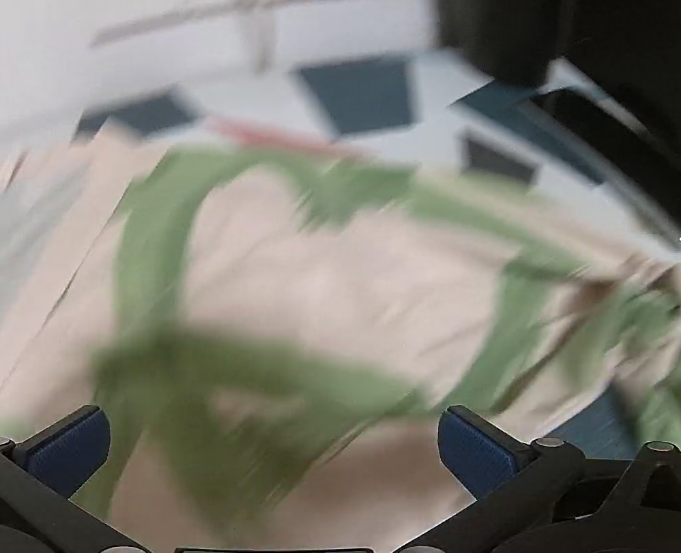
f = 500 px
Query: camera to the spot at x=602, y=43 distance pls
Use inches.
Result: About 15.9 inches.
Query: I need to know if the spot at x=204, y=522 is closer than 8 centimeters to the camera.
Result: No
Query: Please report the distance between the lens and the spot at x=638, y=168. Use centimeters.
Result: The depth is 31.5 centimeters.
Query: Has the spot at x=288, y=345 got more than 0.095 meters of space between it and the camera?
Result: Yes
